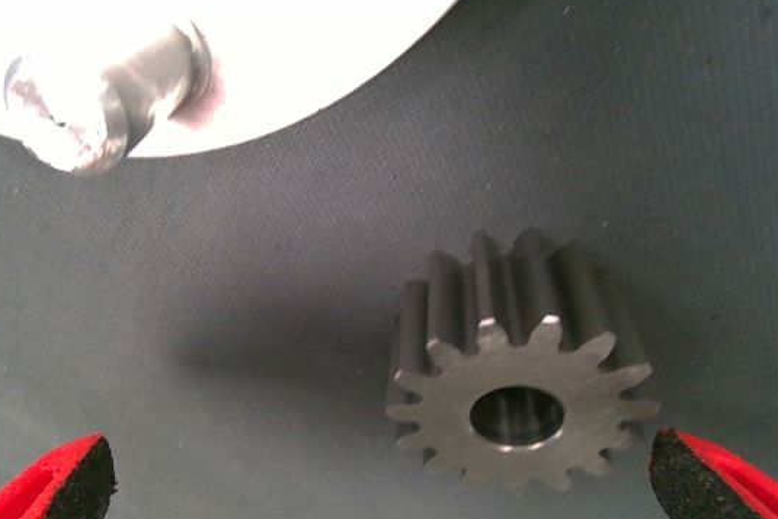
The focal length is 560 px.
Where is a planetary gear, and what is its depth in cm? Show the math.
Pixel: (519, 362)
Opposite edges: (393, 360), (646, 360)
Size in the image = 646 − 393 = 253 px
Real size ≈ 3.7 cm
Depth = focal length × real size ÷ size in the image = 560 × 3.7 ÷ 253 = 8.2 cm
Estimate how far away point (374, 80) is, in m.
0.084
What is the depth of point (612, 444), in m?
0.092
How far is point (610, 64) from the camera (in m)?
0.078
